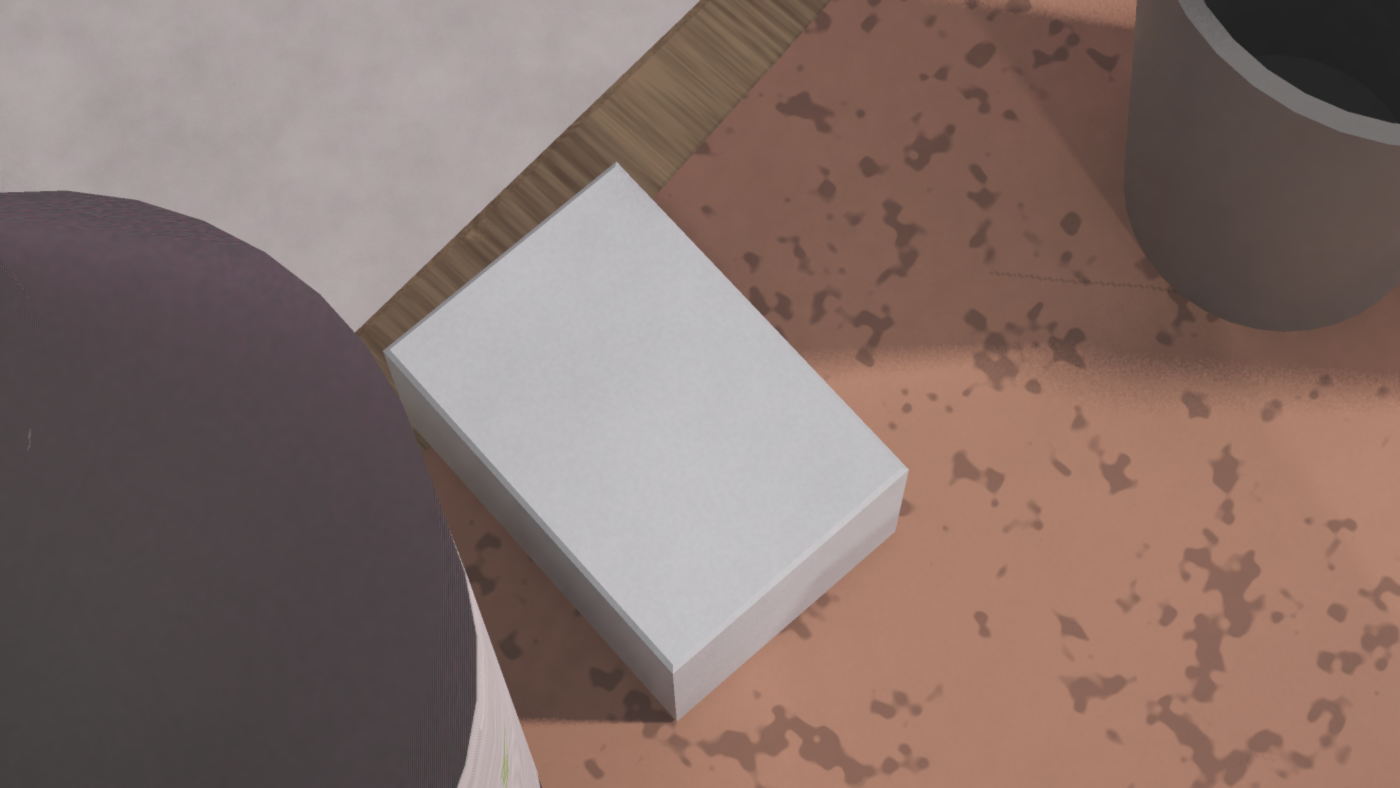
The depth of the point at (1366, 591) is 42.9 centimeters.
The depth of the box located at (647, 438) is 40.1 centimeters.
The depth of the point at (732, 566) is 39.5 centimeters.
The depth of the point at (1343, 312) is 43.5 centimeters.
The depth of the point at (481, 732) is 28.0 centimeters.
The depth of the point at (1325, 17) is 44.2 centimeters.
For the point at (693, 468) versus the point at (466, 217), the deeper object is the point at (466, 217).
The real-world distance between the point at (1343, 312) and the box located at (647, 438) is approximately 11.7 centimeters.
